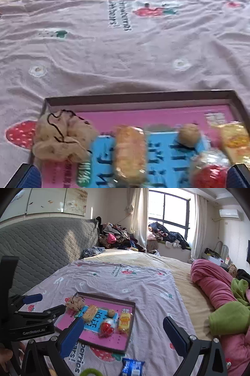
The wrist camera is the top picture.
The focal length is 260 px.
Along the camera's viewing axis, the red wrapped sweet at (x=209, y=182) is 273 millimetres out.
